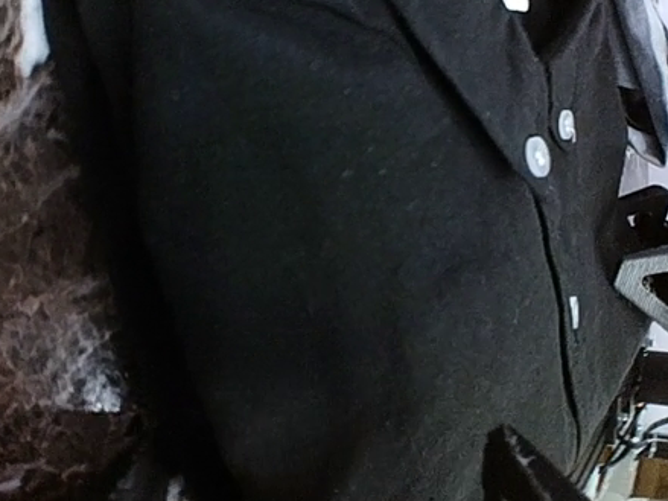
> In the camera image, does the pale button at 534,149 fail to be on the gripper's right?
no
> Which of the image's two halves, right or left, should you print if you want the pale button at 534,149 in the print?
right
